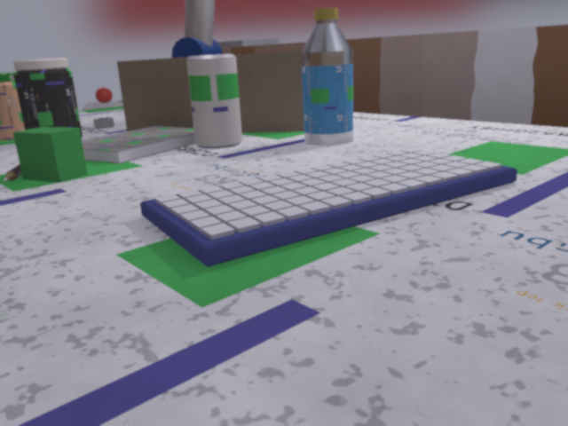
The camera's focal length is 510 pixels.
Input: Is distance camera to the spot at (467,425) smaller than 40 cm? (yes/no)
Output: Yes
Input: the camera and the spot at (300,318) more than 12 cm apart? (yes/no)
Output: Yes
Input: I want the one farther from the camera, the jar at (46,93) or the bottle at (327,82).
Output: The jar
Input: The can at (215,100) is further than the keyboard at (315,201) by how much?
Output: ~30 cm
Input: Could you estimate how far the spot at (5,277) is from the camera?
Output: ~31 cm
